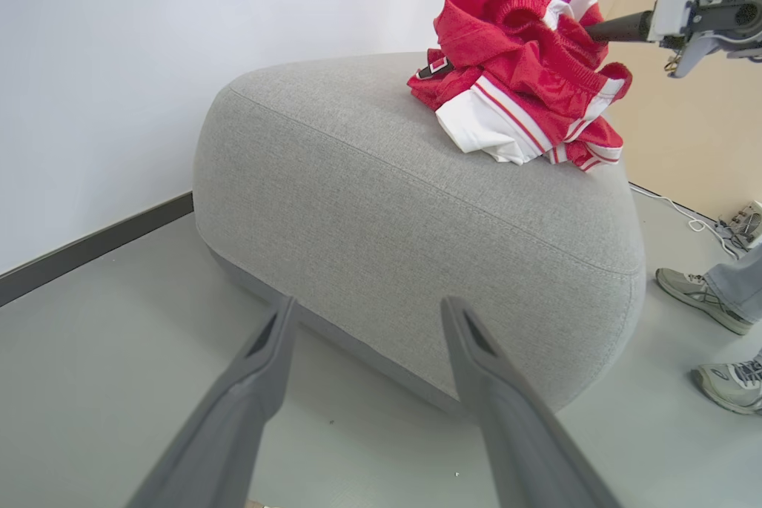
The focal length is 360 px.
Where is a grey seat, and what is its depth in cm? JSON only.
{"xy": [422, 216], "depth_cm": 33.1}
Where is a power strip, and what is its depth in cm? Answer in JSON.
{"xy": [748, 218], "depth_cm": 146.2}
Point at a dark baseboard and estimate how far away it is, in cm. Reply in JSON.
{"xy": [52, 268], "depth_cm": 49.9}
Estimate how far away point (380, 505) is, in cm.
39.8
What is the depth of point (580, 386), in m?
0.347
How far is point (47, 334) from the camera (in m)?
0.444
